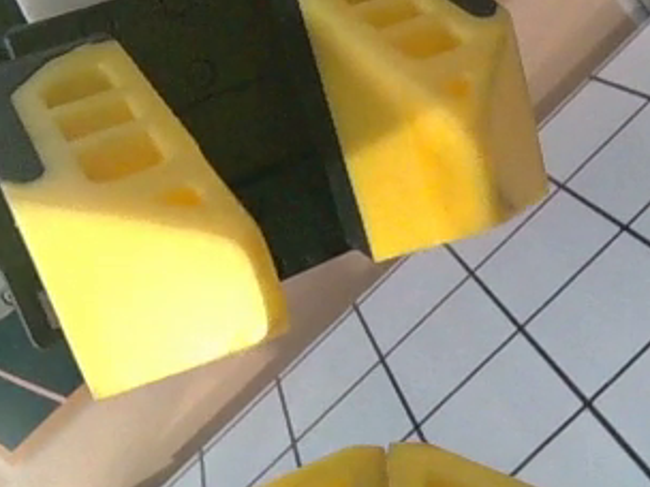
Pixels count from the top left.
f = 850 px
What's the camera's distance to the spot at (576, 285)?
approx. 575mm
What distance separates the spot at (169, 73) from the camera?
approx. 167mm
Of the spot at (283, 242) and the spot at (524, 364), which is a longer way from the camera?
the spot at (524, 364)
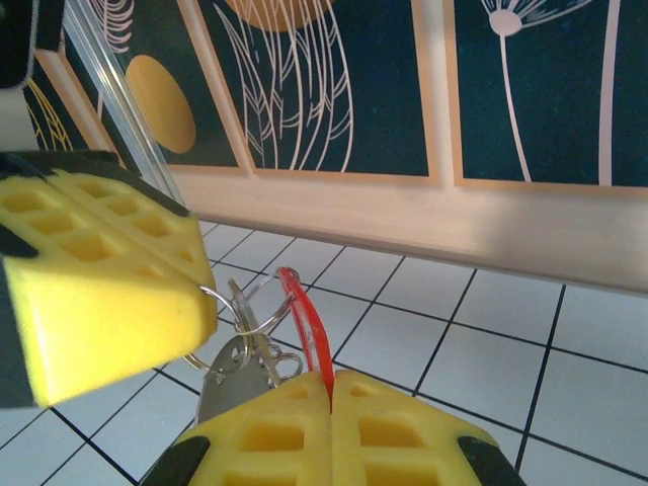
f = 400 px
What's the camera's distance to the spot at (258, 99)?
approx. 590mm
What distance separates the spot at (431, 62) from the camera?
approx. 427mm
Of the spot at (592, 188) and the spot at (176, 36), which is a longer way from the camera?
the spot at (176, 36)
